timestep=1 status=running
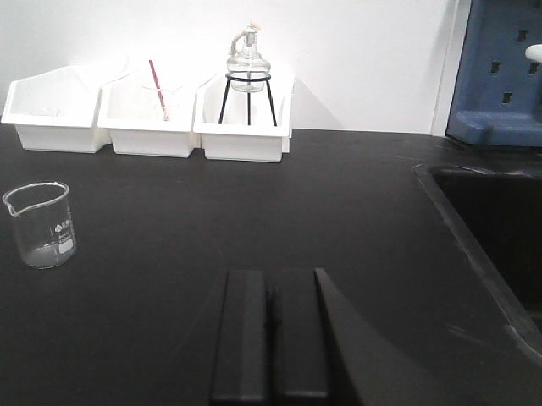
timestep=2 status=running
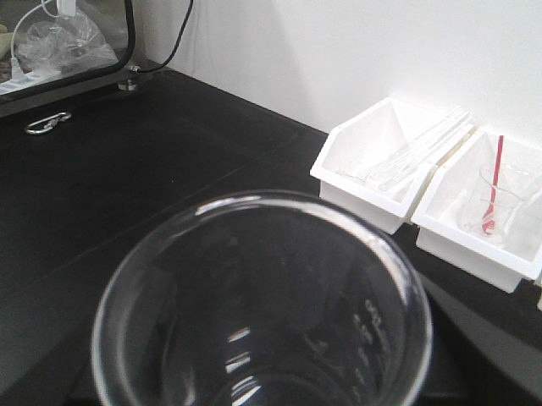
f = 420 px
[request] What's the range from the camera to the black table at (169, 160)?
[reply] ~73.8 centimeters
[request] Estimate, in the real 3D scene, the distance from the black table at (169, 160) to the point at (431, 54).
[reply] ~46.4 centimeters
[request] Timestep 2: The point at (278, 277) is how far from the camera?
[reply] ~11.5 centimeters
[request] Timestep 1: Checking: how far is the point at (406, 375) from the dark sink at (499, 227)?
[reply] ~61.5 centimeters
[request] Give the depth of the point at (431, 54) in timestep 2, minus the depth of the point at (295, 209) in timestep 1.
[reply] 8.7 centimeters
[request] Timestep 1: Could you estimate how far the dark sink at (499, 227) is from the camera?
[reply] ~60.5 centimeters
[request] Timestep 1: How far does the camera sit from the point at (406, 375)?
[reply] ~7.2 centimeters
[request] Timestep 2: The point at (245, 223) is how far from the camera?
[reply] ~11.0 centimeters
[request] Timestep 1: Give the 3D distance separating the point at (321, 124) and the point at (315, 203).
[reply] ~36.8 centimeters
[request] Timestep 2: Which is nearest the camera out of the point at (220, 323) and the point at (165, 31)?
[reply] The point at (220, 323)
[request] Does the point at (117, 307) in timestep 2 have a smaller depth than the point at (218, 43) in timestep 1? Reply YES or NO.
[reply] YES
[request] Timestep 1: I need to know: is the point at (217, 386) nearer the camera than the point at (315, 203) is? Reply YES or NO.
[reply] YES
